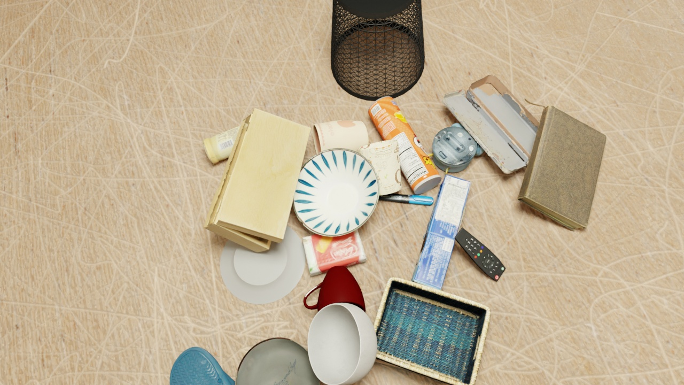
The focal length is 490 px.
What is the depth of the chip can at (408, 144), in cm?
101.9
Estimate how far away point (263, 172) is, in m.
0.881
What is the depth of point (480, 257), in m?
0.912
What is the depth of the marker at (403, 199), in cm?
100.0
